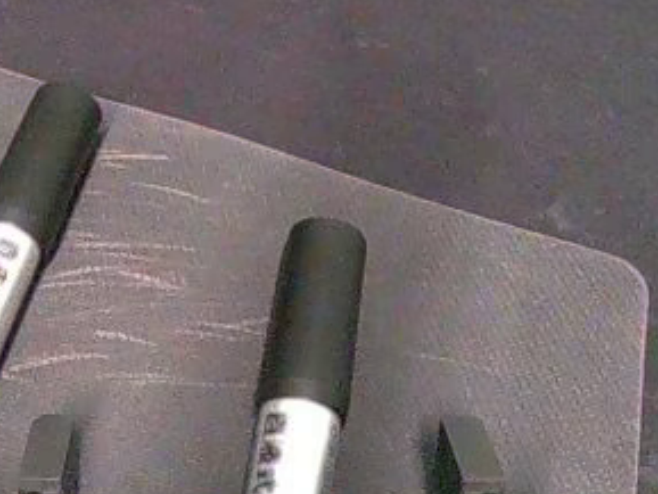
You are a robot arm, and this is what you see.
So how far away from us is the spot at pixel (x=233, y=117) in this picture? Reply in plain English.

25.0 centimetres from the camera.

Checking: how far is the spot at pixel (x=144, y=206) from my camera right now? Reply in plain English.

Close to 22.6 centimetres.

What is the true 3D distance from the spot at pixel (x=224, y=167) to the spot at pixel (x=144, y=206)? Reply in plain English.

It's about 2.5 centimetres.

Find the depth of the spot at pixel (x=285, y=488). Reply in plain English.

That's 17.2 centimetres.

